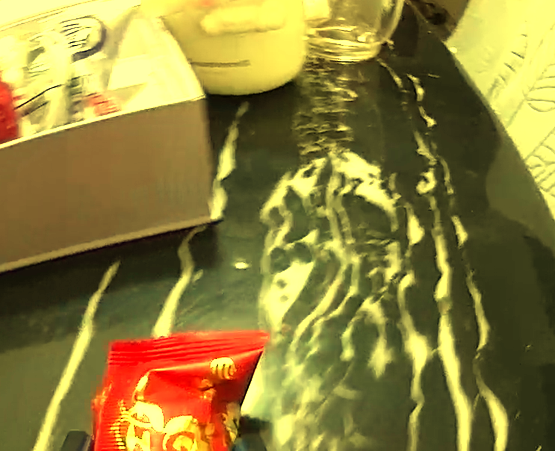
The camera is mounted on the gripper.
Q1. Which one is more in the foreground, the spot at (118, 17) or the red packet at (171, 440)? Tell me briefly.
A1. The red packet at (171, 440).

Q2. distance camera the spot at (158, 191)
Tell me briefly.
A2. It's roughly 0.179 metres from the lens.

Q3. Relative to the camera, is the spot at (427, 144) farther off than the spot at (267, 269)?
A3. Yep.

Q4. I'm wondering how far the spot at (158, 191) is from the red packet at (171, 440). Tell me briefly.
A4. 0.106 metres

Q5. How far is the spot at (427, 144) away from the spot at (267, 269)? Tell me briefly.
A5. roughly 0.138 metres

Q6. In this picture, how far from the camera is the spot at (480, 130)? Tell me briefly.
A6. It's 0.280 metres away.

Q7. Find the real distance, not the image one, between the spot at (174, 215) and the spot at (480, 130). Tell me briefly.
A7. Somewhere around 0.209 metres.

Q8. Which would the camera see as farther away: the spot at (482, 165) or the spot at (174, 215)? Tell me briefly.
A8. Looks like the spot at (482, 165).

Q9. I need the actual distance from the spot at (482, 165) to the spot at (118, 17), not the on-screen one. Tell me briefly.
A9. About 0.234 metres apart.

